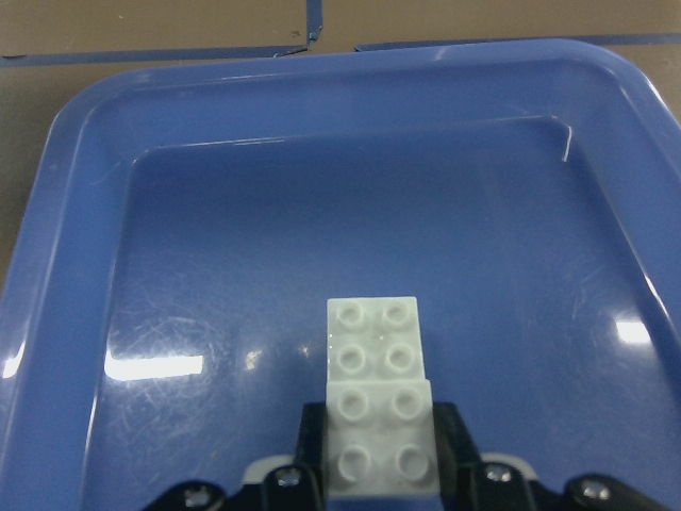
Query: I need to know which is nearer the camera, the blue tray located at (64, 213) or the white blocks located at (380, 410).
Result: That would be the white blocks.
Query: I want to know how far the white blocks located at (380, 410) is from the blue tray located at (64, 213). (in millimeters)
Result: I'd say 140 millimeters.
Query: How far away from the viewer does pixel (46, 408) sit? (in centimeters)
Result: Close to 15.9 centimeters.
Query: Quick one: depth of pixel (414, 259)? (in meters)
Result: Somewhere near 0.207 meters.
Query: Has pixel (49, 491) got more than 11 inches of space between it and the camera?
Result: nope
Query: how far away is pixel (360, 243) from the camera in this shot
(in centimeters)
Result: Pixel (360, 243) sits about 21.2 centimeters away.
